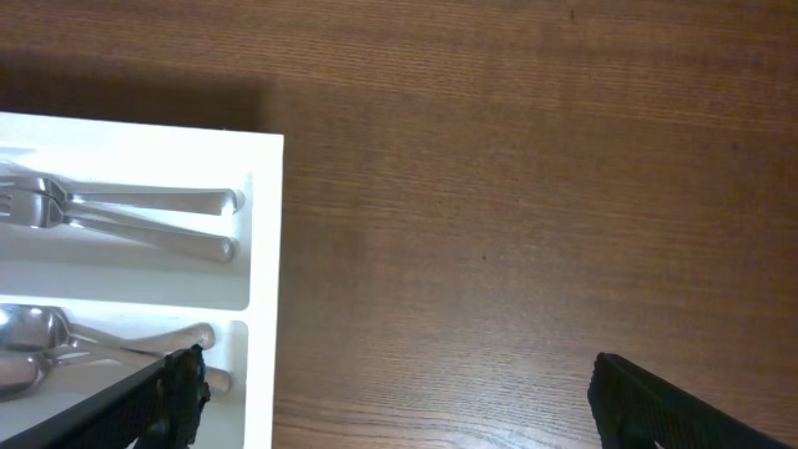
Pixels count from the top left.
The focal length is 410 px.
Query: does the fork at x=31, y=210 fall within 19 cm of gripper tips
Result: nope
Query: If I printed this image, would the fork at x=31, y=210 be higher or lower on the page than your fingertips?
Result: higher
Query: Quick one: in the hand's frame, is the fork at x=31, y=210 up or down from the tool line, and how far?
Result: down 4.5 cm
